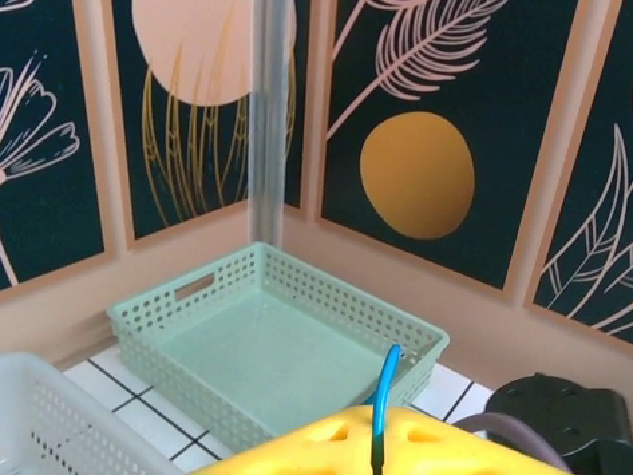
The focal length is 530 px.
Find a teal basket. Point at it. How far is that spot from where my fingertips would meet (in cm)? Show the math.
Where the fingertips would meet: at (378, 431), depth ≈ 9.4 cm
Teal basket: at (258, 343), depth ≈ 71.6 cm
Forward = object depth − fingertip depth = 71.6 − 9.4 = 62.2 cm
Right of the fingertips ≈ -15.3 cm
Down from the fingertips ≈ 10.7 cm
Straight-line distance = √(forward² + right² + down²) = √(62.2² + (-15.3)² + 10.7²) = 64.9 cm
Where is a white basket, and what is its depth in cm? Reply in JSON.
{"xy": [44, 470], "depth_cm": 50.7}
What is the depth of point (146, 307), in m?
0.653
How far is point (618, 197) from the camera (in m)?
0.586
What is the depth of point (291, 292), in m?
0.790
